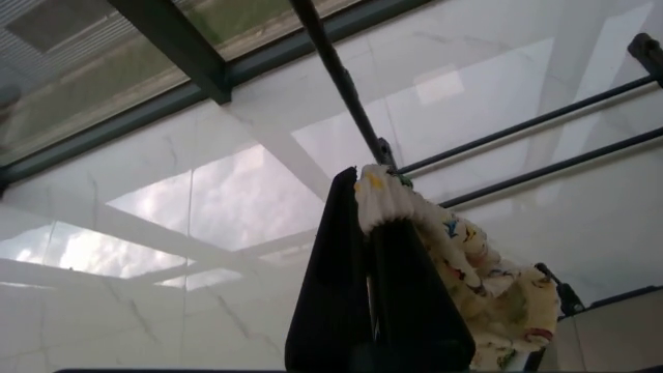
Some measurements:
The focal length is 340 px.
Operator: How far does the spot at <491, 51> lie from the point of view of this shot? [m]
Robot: 0.903 m
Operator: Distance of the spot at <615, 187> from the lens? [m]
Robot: 0.700 m
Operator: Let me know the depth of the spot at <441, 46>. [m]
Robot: 0.974 m
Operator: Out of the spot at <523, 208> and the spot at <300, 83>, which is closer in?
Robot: the spot at <523, 208>
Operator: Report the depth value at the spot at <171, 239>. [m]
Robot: 1.072 m
